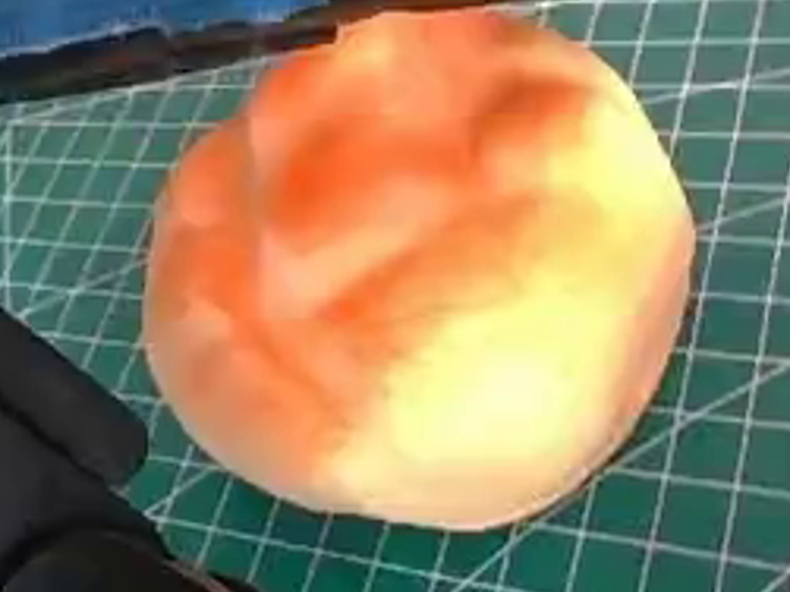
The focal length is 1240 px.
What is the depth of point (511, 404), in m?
0.148
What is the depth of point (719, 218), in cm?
18.7
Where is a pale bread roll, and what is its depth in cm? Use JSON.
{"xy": [423, 266], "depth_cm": 14.9}
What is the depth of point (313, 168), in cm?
15.8
